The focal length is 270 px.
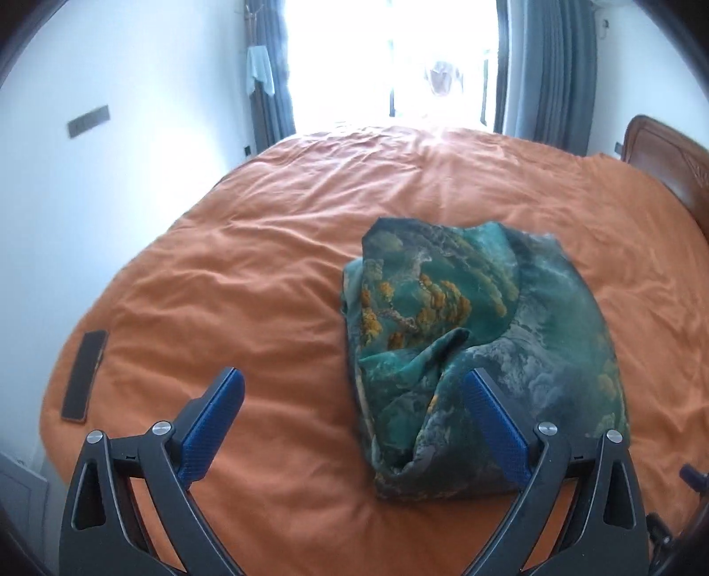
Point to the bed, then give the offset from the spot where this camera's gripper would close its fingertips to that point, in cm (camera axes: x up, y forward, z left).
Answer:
(266, 275), offset (6.1, 24.1, 12.1)

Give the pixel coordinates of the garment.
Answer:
(478,355)

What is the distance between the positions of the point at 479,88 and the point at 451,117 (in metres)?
0.505

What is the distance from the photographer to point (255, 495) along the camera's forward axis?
0.169m

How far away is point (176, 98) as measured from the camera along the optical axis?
48.25 inches

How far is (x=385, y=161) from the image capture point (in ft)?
2.448

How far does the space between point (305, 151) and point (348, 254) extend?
2.137 ft

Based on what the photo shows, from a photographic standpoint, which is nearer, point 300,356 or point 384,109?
point 300,356

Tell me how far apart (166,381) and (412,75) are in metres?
3.201

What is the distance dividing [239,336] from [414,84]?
3.102 m

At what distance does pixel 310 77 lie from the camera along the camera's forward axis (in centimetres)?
218.5

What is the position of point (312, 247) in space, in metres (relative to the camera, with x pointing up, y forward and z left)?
(0.072, 0.419, 0.062)

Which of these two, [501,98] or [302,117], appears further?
[302,117]

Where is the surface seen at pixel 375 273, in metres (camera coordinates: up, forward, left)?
(0.018, 0.234, -0.020)

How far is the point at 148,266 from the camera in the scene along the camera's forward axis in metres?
0.400

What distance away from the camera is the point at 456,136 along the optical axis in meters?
1.072

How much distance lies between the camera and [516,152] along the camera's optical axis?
1.012 m

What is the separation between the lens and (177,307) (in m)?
0.324

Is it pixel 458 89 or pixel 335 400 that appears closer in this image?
pixel 335 400
